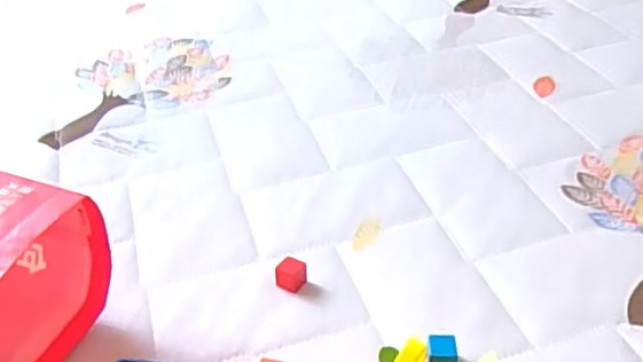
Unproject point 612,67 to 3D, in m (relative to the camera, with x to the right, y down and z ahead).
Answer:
(0.353, -0.138, 0.892)

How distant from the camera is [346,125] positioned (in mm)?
792

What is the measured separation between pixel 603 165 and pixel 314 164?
0.287m

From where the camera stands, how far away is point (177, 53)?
3.026 ft

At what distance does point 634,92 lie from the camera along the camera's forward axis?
2.775ft

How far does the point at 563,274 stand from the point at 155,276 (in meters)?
0.342

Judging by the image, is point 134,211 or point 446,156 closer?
point 134,211

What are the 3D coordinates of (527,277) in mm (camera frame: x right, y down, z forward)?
(170, 80, 599)

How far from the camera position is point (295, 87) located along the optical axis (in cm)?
85.2

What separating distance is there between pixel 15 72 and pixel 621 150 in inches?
27.82

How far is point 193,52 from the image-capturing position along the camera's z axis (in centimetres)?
92.5

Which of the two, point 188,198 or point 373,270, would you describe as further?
point 188,198

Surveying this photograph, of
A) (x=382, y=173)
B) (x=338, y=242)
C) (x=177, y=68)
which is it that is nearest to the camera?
(x=338, y=242)

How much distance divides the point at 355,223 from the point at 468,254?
0.105m

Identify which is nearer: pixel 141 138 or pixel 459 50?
pixel 141 138

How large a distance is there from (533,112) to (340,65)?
237mm

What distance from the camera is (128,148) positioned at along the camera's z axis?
75.6 cm

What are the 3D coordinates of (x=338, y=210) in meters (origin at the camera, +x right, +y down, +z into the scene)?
(0.016, 0.028, 0.676)

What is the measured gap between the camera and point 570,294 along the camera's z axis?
22.99 inches

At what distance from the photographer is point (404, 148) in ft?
2.479

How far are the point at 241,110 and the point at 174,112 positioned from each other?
0.250 feet

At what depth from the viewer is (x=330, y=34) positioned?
0.966m

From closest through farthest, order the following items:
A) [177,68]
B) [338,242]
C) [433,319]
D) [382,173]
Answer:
[433,319] → [338,242] → [382,173] → [177,68]
